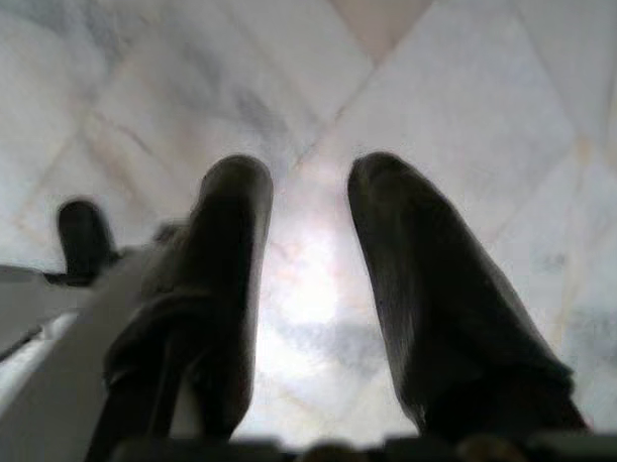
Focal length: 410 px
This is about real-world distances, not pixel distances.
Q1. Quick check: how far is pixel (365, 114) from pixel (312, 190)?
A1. Roughly 14.0 centimeters.

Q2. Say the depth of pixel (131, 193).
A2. Looks like 58.3 centimeters.

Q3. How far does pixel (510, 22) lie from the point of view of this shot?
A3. 64.6 centimeters from the camera.

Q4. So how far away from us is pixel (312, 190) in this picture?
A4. Roughly 61.8 centimeters from the viewpoint.

